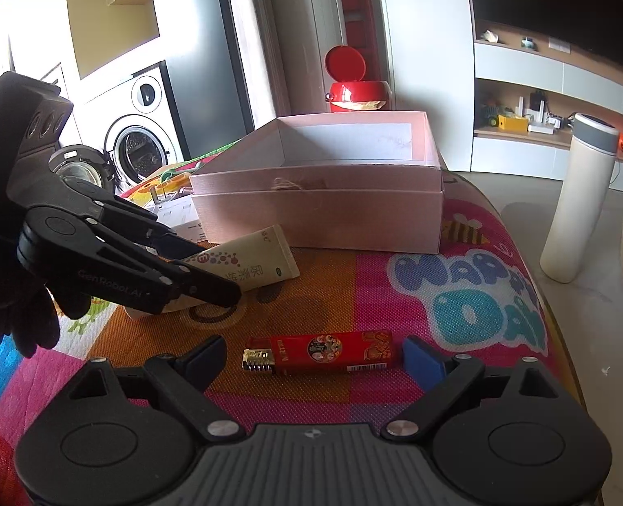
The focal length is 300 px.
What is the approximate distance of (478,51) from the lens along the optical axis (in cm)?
114.4

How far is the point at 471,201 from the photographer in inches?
11.55

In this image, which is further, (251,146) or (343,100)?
(343,100)

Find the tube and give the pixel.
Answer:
[264,253]

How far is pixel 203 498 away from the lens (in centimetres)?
3.5

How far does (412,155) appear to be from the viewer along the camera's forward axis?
1.221ft

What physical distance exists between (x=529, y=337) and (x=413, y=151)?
0.29 metres

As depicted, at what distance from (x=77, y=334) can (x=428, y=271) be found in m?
0.31

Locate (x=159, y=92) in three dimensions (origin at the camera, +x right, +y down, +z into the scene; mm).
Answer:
(-691, -741, 1120)

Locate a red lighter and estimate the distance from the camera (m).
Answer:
[317, 352], 0.153 m

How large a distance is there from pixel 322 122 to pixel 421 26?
4.412 ft

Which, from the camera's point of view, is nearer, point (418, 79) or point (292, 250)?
point (292, 250)

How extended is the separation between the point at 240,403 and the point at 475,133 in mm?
1794

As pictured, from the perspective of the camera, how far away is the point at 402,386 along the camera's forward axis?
0.468ft

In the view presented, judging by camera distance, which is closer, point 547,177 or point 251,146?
point 251,146

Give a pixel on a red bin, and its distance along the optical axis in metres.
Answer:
[356, 94], 1.084 metres

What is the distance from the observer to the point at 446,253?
217 mm

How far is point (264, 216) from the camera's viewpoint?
0.24 meters

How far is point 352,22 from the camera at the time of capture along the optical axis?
1329mm

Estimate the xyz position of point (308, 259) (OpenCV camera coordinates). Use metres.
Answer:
(-0.003, 0.005, 0.239)
